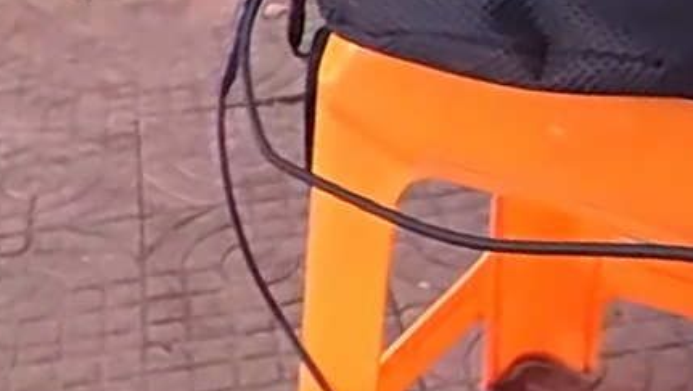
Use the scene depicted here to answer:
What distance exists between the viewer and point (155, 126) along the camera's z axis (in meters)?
1.562

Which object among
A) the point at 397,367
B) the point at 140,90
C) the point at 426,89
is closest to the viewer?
the point at 426,89

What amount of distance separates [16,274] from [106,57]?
611 millimetres

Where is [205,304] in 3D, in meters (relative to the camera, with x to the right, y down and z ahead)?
(-0.145, 0.112, 1.197)

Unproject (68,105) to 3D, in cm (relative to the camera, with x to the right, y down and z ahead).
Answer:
(-39.6, -12.8, 165.0)

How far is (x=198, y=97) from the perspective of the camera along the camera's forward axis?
165.3 centimetres

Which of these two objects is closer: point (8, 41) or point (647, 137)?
point (647, 137)

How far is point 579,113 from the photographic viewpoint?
511 mm

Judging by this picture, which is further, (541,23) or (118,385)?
(118,385)

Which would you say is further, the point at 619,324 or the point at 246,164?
the point at 246,164

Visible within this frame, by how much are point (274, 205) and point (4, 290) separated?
31.6 centimetres

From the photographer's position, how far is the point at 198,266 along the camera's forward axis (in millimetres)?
1265

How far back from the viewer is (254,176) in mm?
1442

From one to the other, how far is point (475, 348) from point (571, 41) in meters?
0.667

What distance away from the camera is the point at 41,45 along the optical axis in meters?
1.872

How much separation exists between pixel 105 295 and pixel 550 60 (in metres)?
0.839

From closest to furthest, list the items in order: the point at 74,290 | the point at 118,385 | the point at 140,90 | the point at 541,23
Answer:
the point at 541,23 < the point at 118,385 < the point at 74,290 < the point at 140,90

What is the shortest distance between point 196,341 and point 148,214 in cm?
24.5

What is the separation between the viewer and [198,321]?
46.16 inches

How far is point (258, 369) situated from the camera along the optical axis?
1096mm

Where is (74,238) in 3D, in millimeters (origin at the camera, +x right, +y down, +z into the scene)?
(-307, 49, 1318)

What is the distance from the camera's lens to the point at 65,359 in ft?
3.689

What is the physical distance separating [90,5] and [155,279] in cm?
91.0
